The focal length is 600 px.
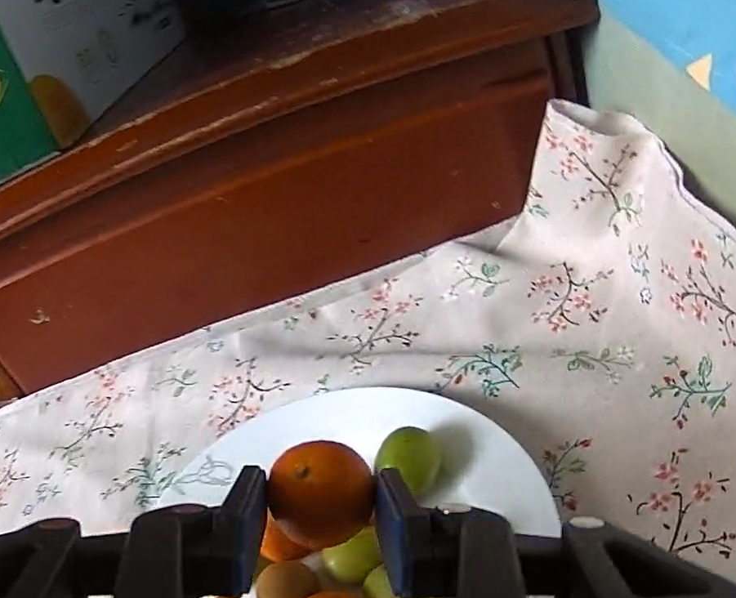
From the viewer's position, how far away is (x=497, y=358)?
0.32 meters

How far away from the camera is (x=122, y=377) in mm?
406

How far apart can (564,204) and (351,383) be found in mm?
162

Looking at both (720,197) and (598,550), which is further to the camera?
(720,197)

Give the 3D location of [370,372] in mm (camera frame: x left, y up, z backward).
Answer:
(-1, -41, -334)

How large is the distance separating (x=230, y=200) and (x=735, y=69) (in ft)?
0.92

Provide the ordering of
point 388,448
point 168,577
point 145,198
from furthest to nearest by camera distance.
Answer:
point 145,198
point 388,448
point 168,577

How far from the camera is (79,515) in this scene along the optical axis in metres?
0.32

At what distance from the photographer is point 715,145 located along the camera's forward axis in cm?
23.0

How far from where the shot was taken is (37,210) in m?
0.32

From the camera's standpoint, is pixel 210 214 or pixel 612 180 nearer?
pixel 612 180

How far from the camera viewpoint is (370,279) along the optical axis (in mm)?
401

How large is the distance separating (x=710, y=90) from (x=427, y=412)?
0.20 meters

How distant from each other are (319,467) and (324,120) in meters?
0.24

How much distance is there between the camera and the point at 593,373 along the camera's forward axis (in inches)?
11.44

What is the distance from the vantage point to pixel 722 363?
0.25 meters

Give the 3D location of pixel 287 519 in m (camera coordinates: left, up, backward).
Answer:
(0.018, -0.051, -0.135)

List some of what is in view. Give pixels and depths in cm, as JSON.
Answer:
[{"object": "tangerine", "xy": [322, 493], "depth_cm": 13.3}, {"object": "plate", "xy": [497, 452], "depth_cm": 26.4}]
